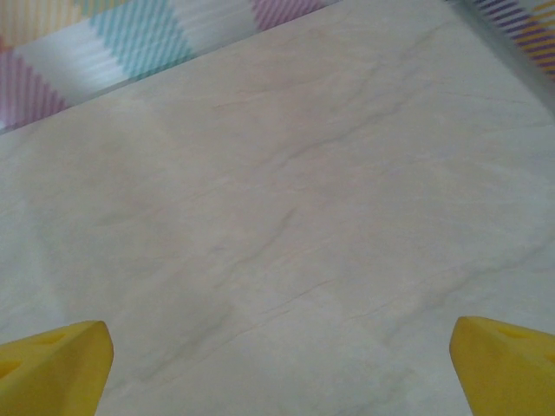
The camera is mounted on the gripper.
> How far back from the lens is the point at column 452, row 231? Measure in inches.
10.5 inches
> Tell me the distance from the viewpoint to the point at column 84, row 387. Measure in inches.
3.2 inches
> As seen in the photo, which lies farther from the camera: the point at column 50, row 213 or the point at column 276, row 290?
the point at column 50, row 213
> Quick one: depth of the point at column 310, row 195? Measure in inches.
12.0 inches
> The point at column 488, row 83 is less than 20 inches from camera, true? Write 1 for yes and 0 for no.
1
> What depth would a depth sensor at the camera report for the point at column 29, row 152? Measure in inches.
15.9 inches
